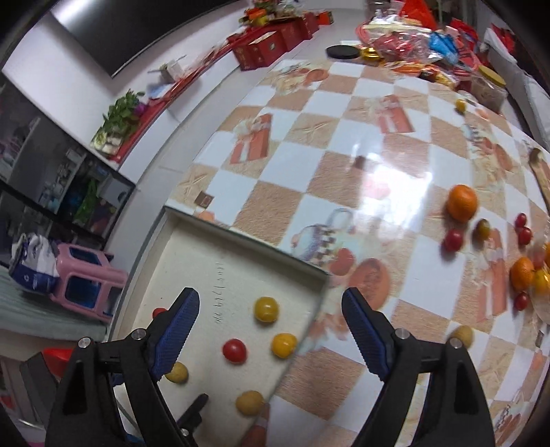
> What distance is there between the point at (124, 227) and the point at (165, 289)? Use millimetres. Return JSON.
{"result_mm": 1346}
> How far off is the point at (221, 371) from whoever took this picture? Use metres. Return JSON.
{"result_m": 0.178}
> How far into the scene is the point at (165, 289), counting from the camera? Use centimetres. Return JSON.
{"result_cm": 23.4}
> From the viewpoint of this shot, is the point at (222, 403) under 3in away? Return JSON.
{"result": false}
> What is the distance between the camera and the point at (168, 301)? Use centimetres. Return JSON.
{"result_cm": 22.6}
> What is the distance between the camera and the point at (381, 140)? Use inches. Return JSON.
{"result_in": 8.6}
